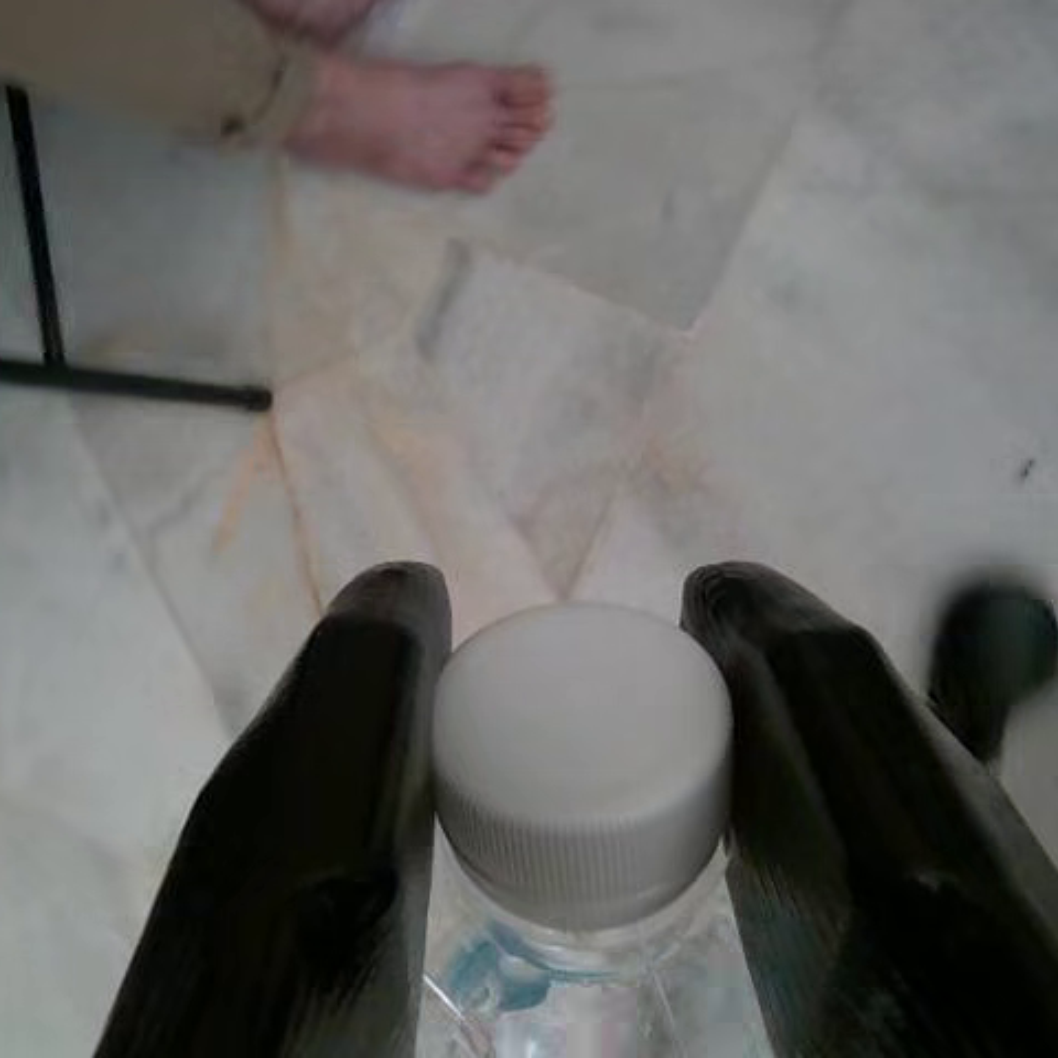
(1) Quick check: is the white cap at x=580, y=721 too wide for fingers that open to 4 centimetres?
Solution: No
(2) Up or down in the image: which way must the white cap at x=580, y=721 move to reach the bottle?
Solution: Down
